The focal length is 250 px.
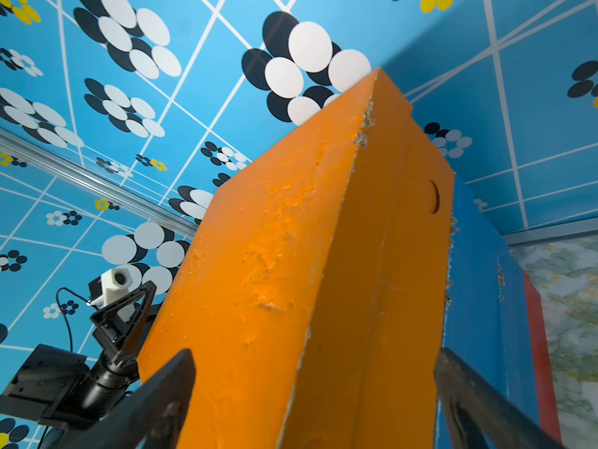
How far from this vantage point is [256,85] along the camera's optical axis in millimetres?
359

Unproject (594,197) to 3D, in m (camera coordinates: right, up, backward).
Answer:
(0.453, 0.038, -0.367)

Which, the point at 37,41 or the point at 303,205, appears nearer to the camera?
the point at 303,205

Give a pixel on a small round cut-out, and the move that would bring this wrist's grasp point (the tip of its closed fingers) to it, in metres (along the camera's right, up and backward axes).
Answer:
(433, 196), offset (0.102, 0.070, -0.098)

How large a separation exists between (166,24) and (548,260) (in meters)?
0.661

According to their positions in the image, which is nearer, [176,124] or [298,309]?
[298,309]

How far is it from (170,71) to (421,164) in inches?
14.70

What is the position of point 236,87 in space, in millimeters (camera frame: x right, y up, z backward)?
(-91, 188, -369)

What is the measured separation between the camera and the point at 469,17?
0.235m

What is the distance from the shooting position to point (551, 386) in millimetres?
337

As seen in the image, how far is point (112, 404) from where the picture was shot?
0.382 m

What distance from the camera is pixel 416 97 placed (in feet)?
1.034

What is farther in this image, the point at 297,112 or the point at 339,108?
the point at 297,112

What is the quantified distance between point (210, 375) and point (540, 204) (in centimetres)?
53.4

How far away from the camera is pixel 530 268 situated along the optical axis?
42.2cm

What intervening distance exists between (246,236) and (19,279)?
0.681 m

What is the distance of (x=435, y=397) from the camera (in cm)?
15.7

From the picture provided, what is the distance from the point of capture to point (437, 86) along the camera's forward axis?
296 mm
